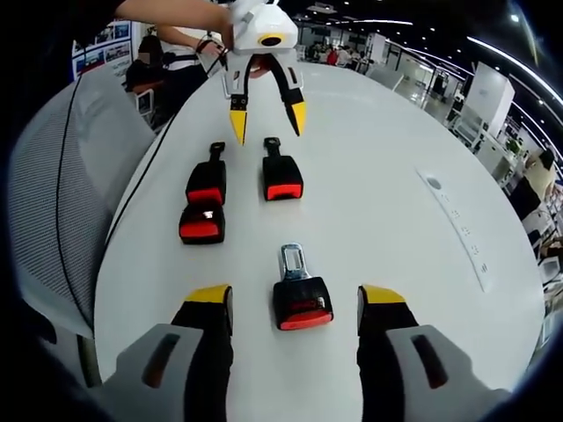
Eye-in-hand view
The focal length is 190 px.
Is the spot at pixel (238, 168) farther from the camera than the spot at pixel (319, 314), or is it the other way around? the spot at pixel (238, 168)
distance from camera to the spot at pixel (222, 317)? 0.072 m
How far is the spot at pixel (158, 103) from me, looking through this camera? 1.296 m
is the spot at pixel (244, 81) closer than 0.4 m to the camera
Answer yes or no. yes
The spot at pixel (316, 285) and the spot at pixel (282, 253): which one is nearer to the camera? the spot at pixel (316, 285)
